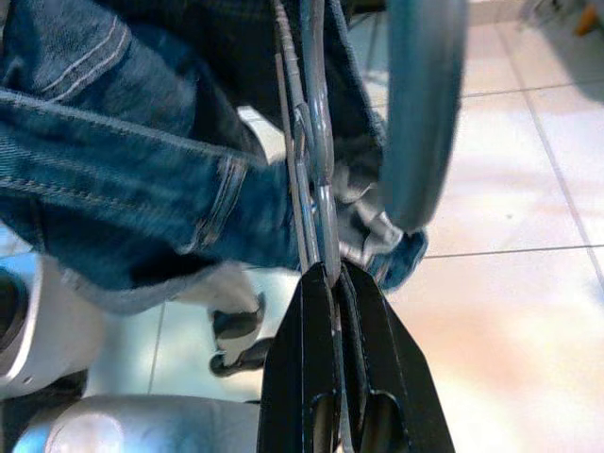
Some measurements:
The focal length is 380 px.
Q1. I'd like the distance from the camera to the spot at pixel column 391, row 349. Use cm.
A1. 7.4 centimetres

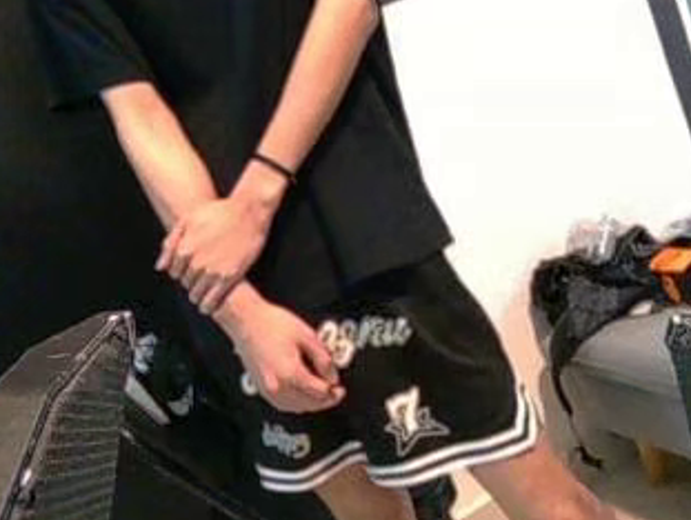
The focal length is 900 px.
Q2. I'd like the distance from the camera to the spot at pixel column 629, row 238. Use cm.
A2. 151.1 centimetres

